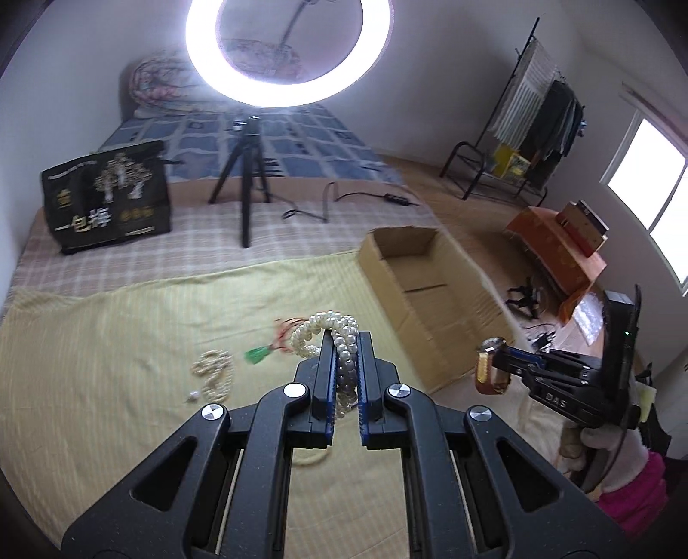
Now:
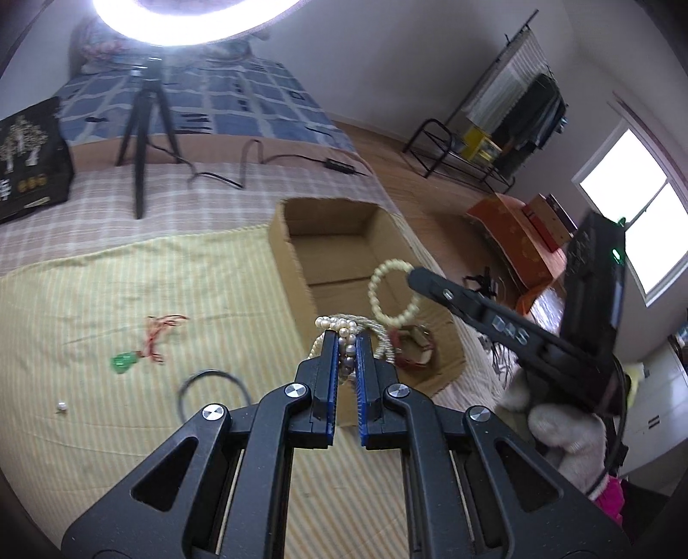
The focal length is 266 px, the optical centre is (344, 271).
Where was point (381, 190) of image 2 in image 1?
[432, 217]
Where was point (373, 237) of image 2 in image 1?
[434, 256]
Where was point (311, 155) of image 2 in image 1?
[372, 191]
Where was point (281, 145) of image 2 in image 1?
[348, 185]
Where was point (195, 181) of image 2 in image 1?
[288, 217]
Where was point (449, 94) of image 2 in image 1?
[475, 115]
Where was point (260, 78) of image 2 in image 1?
[307, 121]
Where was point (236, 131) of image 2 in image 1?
[305, 173]
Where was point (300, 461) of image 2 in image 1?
hidden
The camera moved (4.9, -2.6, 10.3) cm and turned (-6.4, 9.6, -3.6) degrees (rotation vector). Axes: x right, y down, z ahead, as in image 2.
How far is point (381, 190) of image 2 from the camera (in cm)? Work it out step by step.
In image 1: (432, 217)
Lens distortion: small
With the camera's turn undone = (432, 217) rotated by (6.4, -9.6, 3.6) degrees = (390, 192)
Parallax in x = 390 - 381 = 9 px, too small to triangulate
Depth ≈ 54.2 cm
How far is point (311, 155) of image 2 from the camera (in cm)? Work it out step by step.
In image 1: (372, 191)
Lens distortion: too large to triangulate
Depth ≈ 51.3 cm
